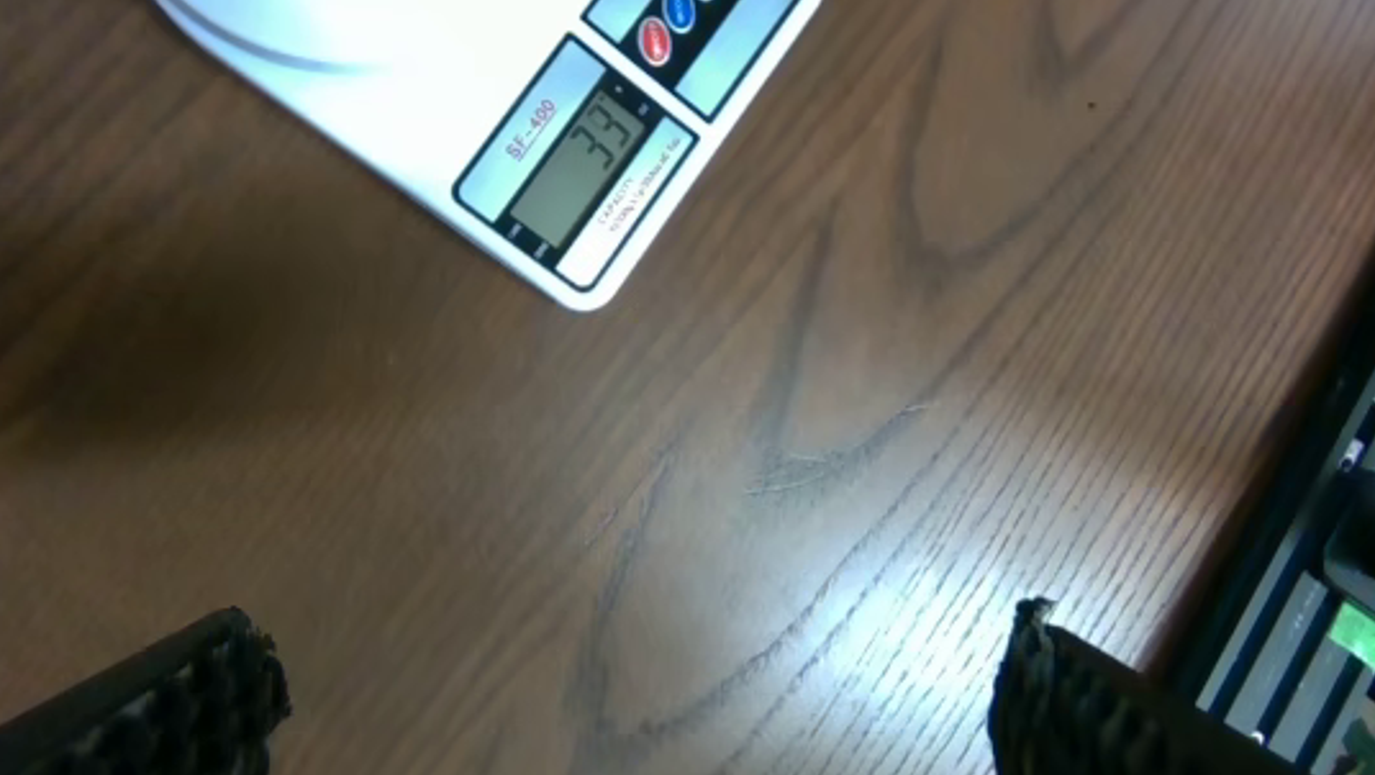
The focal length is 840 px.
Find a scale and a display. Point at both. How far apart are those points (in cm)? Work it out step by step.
Scale: at (539, 88), depth ≈ 27.1 cm
Display: at (606, 129), depth ≈ 27.7 cm
Gap in the image plane ≈ 2.5 cm
Depth gap = 27.7 − 27.1 = 0.6 cm
Total distance = √(gap in the image plane² + depth gap²) = √(2.5² + 0.6²) = 2.6 cm
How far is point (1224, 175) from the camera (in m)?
0.328
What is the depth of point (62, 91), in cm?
27.2
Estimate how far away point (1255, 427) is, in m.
0.325
